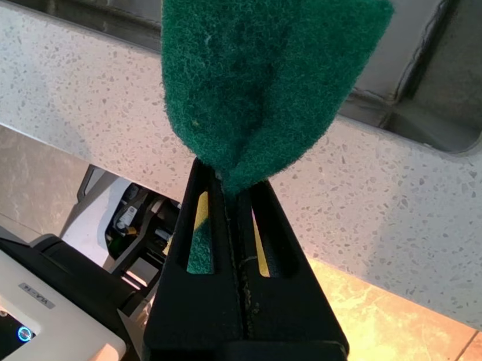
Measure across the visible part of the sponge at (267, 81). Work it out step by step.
Real span ≈ 5.0 cm
Edge pixels: (163, 81), (355, 81)
Span in the image = 355 - 163 = 192 px
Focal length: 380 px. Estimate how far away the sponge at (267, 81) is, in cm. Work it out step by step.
Depth = focal length · real span / span in the image = 380 · 5.0 / 192 = 9.9 cm
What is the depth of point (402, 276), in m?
0.262
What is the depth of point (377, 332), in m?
1.208
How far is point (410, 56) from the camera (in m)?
0.408
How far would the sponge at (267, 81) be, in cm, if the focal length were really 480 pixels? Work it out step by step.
Depth = focal length · real span / span in the image = 480 · 5.0 / 192 = 12.5 cm
